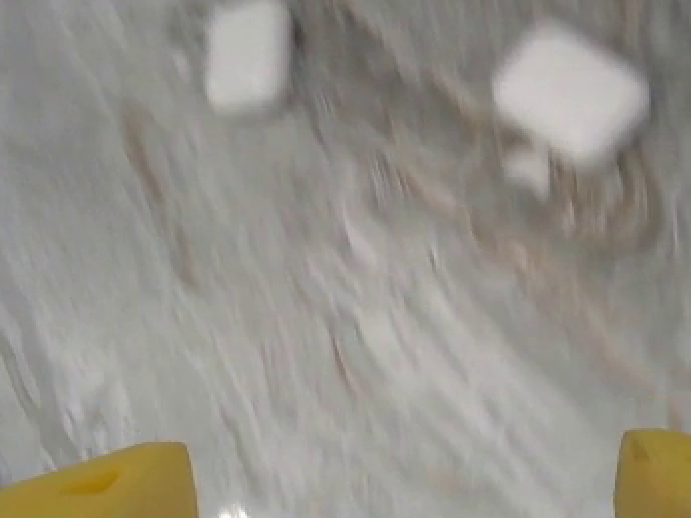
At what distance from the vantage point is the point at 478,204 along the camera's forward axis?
1.046 ft

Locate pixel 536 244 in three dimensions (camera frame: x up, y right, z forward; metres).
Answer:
(0.006, 0.076, 0.304)

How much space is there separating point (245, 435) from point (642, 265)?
0.177 meters

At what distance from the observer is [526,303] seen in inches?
11.84

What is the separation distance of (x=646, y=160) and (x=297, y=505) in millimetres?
194

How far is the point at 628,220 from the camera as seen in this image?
29.1cm

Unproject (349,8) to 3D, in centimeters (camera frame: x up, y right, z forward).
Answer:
(12.3, 0.2, 37.2)

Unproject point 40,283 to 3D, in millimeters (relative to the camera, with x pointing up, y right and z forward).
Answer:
(-12, -157, 415)

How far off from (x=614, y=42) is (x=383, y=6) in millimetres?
113

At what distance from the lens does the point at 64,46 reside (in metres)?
0.455

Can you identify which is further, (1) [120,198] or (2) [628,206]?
(1) [120,198]

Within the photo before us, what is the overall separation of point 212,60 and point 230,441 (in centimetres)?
17.8

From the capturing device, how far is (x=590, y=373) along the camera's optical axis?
0.285 metres

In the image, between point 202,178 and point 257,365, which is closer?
point 257,365

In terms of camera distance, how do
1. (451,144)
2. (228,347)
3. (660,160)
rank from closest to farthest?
1. (660,160)
2. (451,144)
3. (228,347)

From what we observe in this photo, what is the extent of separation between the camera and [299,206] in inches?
14.07

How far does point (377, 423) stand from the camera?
0.317 meters

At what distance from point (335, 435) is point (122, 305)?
13.1 centimetres

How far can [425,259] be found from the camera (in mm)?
324

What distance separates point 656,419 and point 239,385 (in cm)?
17.2

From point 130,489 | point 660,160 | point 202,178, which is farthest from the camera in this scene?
point 202,178

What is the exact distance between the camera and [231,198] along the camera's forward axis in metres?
0.375
